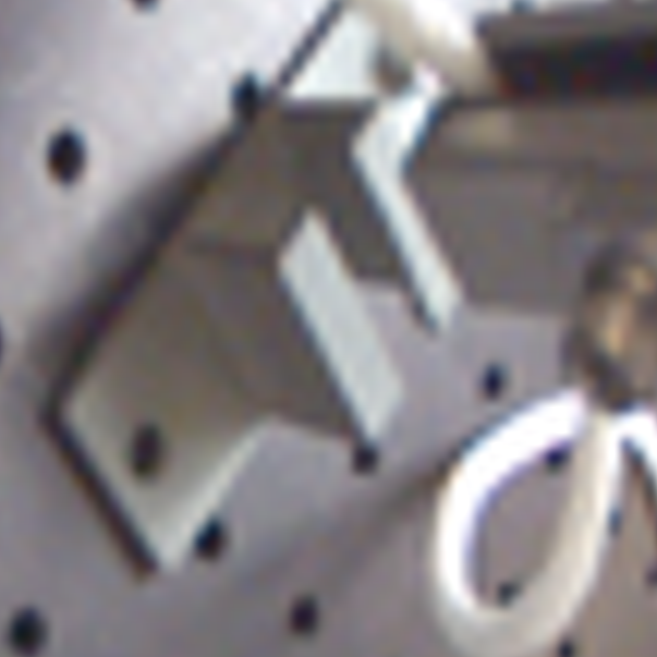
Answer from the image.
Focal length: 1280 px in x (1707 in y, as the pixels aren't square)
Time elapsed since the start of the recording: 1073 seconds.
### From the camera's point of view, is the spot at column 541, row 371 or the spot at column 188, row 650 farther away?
The spot at column 541, row 371.

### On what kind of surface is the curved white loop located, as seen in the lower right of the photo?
The white loop is over a greyish surface dotted with dark holes.

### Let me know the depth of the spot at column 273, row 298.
19.0 cm.

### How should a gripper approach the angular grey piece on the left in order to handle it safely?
It should grasp one of the upright flanges gently and avoid striking the perforated surface beneath.

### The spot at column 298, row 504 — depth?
22.7 cm.

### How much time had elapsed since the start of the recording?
1073 seconds

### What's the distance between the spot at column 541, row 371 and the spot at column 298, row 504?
6.7 cm.

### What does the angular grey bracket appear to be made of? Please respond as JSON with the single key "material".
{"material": "metal"}

